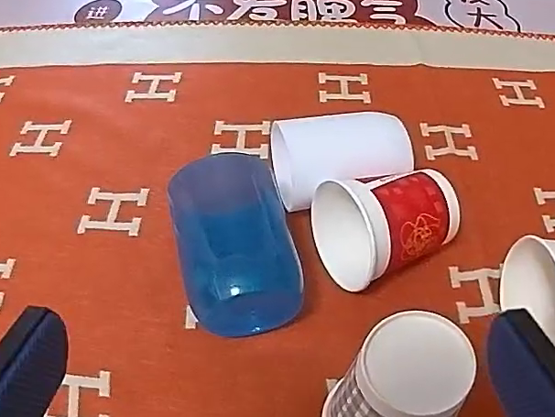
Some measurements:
Towing the grey checked cup at [400, 409] and the white cup at [342, 150] away from the lens together, is the grey checked cup at [400, 409] the trailing one?
Answer: Yes.
Would the lens need a longer focus distance for the red paper cup at [386, 228] than for the grey checked cup at [400, 409]?
Answer: Yes.
If this photo were rotated a full 360 degrees, would the blue plastic cup at [234, 257] end up to the right or left of the white cup at [342, 150]?
Answer: Left.
To move the red paper cup at [386, 228] closer to the middle of the picture, which way would it have to go, left or right?
Answer: Left.
